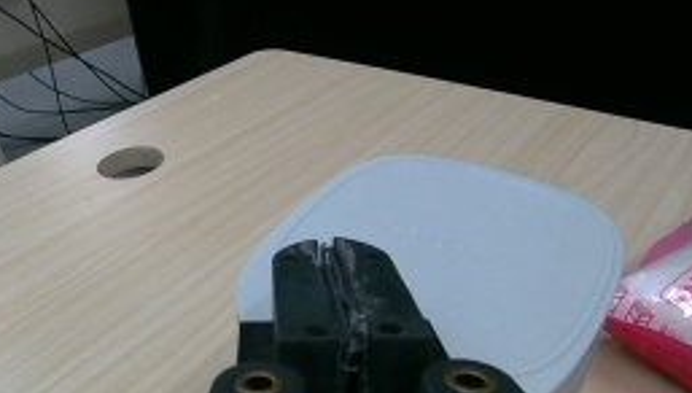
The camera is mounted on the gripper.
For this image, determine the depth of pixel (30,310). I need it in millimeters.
281 millimeters
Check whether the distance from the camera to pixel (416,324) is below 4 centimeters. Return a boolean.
False
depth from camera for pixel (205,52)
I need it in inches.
54.7 inches
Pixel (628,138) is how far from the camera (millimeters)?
437 millimeters
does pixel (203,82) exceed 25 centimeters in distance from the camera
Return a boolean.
True
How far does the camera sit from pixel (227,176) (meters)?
0.399 meters
